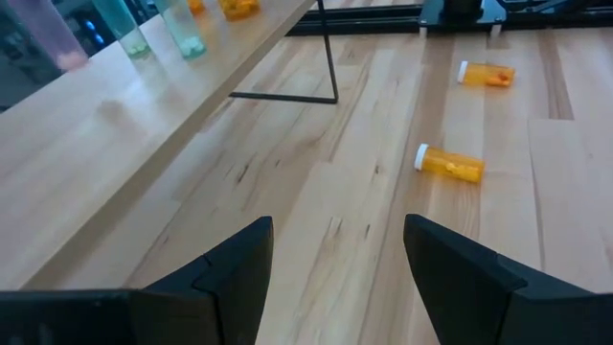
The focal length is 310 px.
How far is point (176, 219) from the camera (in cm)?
34.3
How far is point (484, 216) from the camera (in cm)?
27.7
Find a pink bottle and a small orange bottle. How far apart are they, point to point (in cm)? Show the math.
Pink bottle: pixel (39, 15), depth ≈ 21.9 cm
Small orange bottle: pixel (456, 166), depth ≈ 30.1 cm
Difference in the image plane ≈ 35.1 cm
Depth difference = 30.1 - 21.9 = 8.2 cm
Distance = √(difference in the image plane² + depth difference²) = √(35.1² + 8.2²) = 36.0 cm
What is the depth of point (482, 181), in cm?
30.2
